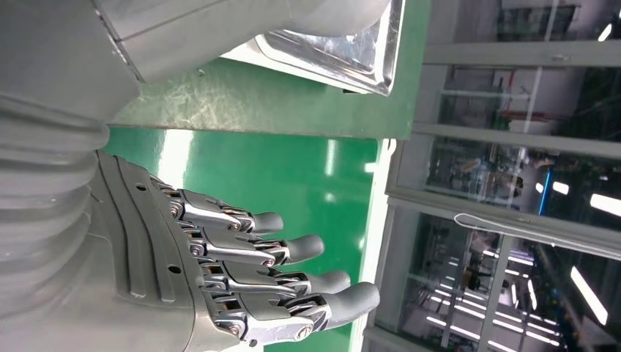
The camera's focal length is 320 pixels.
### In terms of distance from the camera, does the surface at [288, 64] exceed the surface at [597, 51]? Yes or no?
no

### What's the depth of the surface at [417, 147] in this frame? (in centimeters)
273

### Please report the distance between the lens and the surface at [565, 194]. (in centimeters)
227

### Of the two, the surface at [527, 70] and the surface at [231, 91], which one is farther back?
surface at [527, 70]

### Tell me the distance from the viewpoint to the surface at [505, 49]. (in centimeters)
244

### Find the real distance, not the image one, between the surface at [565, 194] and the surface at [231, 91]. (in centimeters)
276

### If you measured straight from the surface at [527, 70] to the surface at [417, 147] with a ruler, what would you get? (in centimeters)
99

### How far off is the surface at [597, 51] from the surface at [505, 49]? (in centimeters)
55

